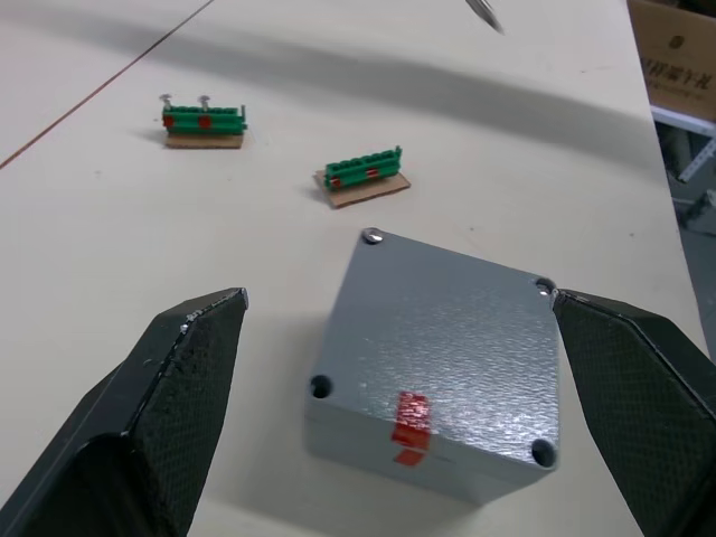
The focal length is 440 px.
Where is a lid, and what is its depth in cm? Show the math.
Pixel: (449, 330)
Edges: (328, 322), (556, 386)
Size in pixels = √((556 - 328)² + (386 - 322)²) = 237 px
Actual size ≈ 7.5 cm
Distance from the camera = focal length × actual size / size in pixels = 440 × 7.5 / 237 = 13.9 cm
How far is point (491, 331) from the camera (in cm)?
14.5
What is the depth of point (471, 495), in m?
0.15
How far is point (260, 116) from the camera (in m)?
0.29
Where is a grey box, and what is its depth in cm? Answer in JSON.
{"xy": [412, 431], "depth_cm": 12.5}
